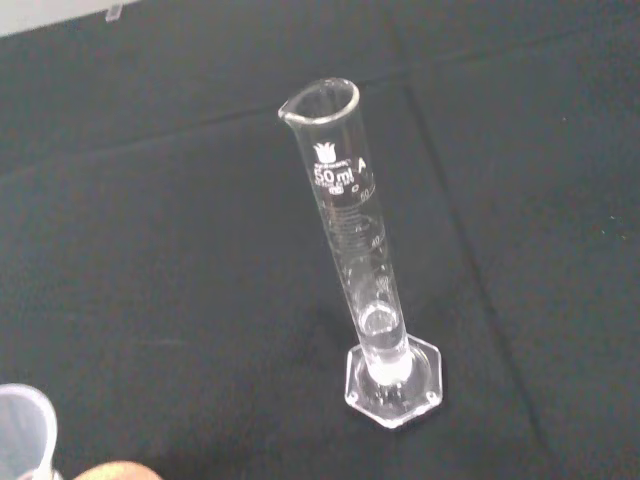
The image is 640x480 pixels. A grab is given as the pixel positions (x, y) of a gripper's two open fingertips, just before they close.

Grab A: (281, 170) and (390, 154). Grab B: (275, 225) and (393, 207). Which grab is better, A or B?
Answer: A

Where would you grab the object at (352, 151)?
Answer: [[275, 194], [402, 159]]

